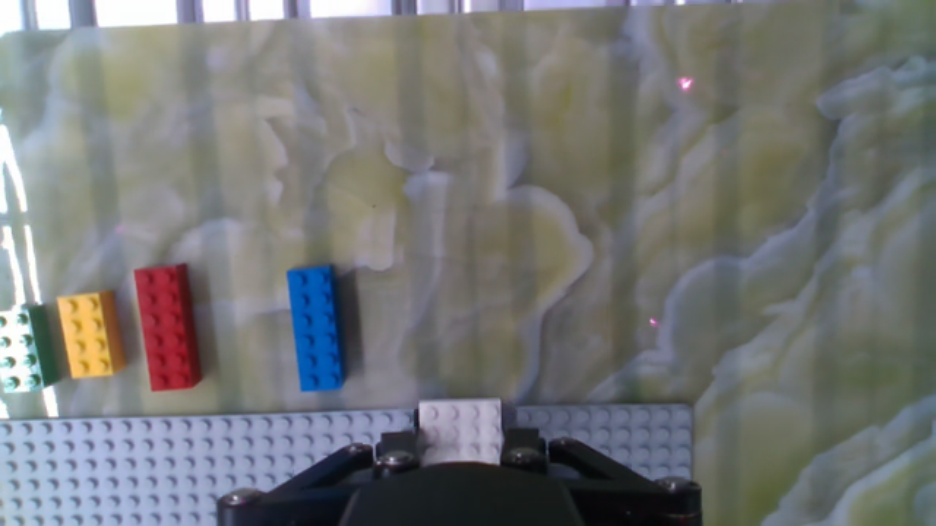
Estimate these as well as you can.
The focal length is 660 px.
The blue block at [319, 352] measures 16mm across.
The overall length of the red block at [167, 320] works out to 48mm.
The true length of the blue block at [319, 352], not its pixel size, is 48mm.
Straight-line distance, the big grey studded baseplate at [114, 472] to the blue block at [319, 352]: 100mm.
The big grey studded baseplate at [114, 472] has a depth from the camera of 269mm.
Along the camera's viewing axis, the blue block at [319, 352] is 255mm out.
